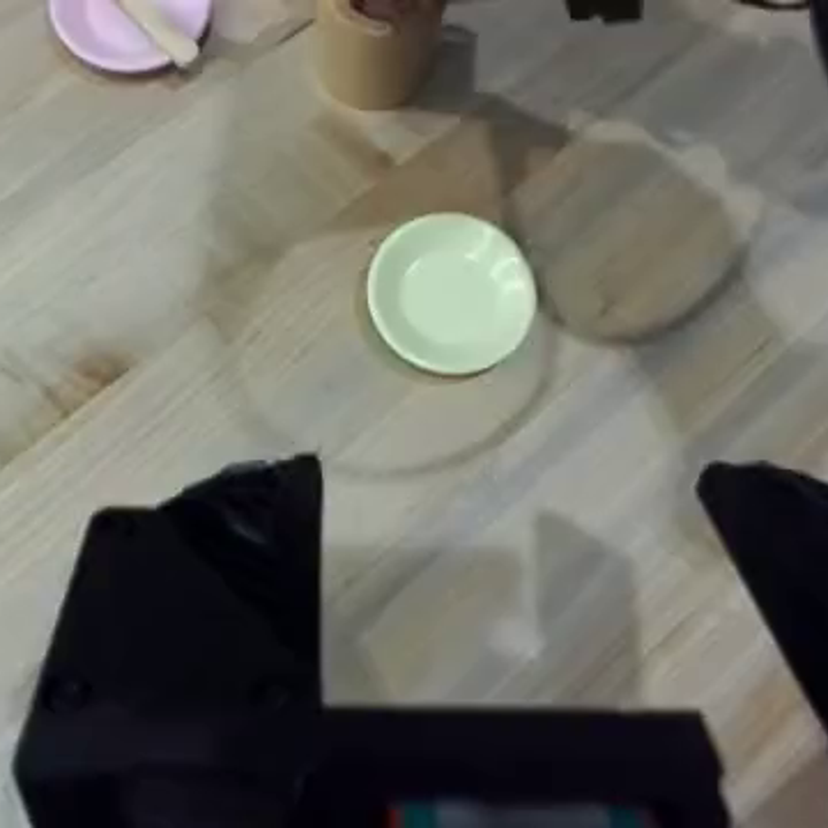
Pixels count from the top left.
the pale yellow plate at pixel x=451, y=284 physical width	7.8 centimeters
